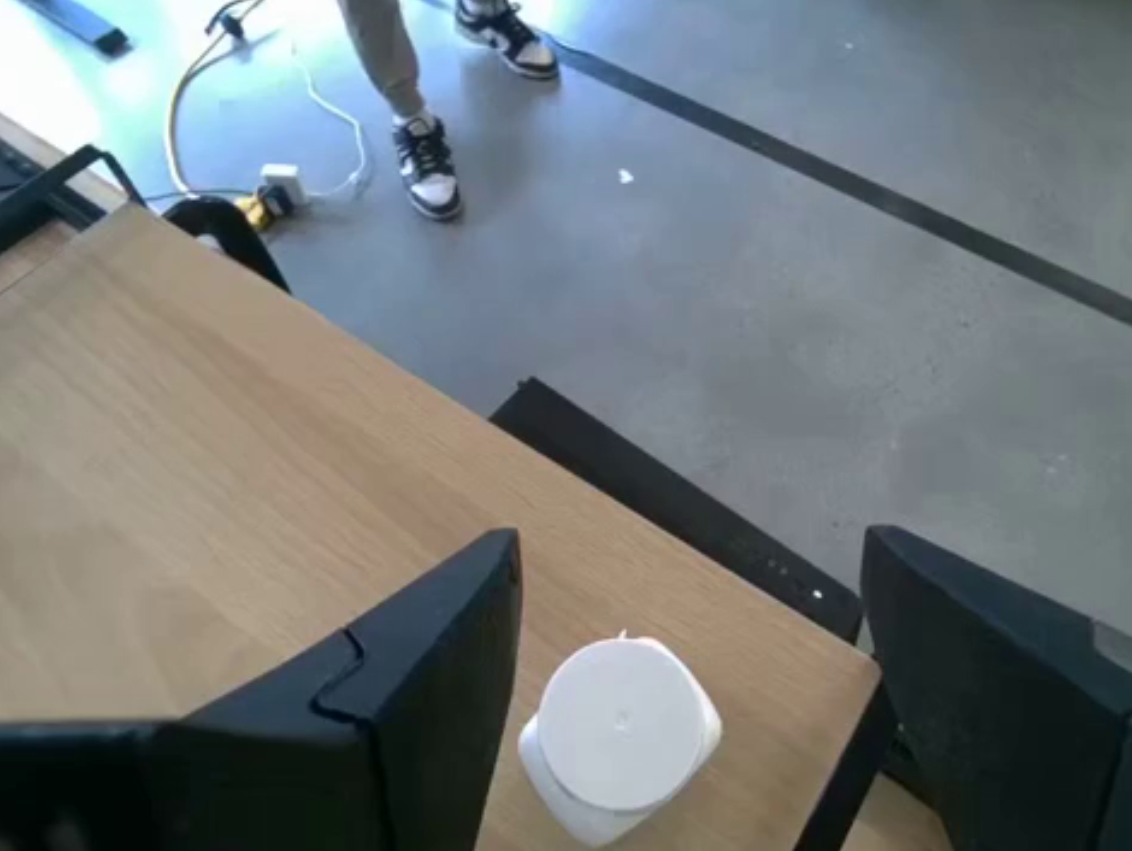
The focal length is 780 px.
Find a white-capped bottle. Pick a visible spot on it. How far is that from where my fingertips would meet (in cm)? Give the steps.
Where the fingertips would meet: pixel (706, 559), depth ≈ 10.9 cm
White-capped bottle: pixel (620, 726), depth ≈ 18.1 cm
Ahead = object depth - fingertip depth = 18.1 - 10.9 = 7.2 cm
Right of the fingertips ≈ -1.3 cm
Down from the fingertips ≈ 5.2 cm
Straight-line distance = sqrt(ahead^2 + right^2 + down^2) = sqrt(7.2^2 + (-1.3)^2 + 5.2^2) = 9.0 cm
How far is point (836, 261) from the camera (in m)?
1.614
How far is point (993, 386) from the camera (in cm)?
147.6
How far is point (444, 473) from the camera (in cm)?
30.6
